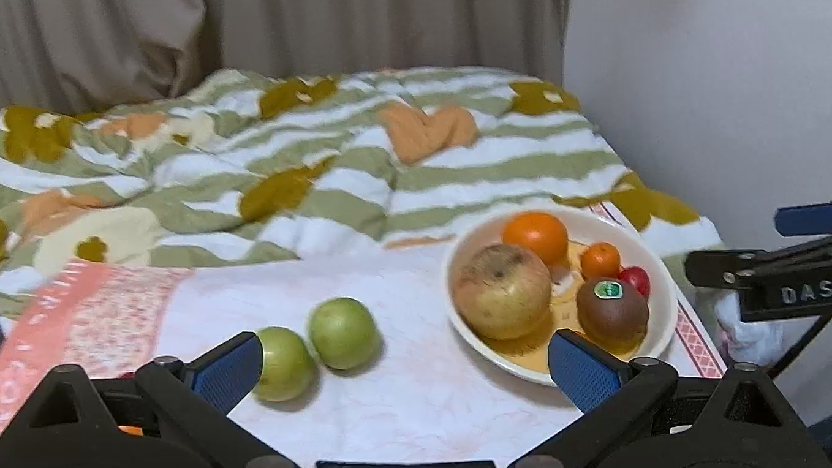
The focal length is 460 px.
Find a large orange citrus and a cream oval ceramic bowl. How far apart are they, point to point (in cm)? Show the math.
Large orange citrus: pixel (539, 232), depth ≈ 37.9 cm
Cream oval ceramic bowl: pixel (587, 226), depth ≈ 42.0 cm
Offset across the image ≈ 6.2 cm
Depth offset = 42.0 - 37.9 = 4.1 cm
Total distance = sqrt(offset across the image^2 + depth offset^2) = sqrt(6.2^2 + 4.1^2) = 7.4 cm
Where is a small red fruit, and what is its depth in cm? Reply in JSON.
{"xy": [635, 276], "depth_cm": 36.0}
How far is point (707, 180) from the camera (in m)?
0.815
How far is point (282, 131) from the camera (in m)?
1.039
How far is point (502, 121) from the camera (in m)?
1.020
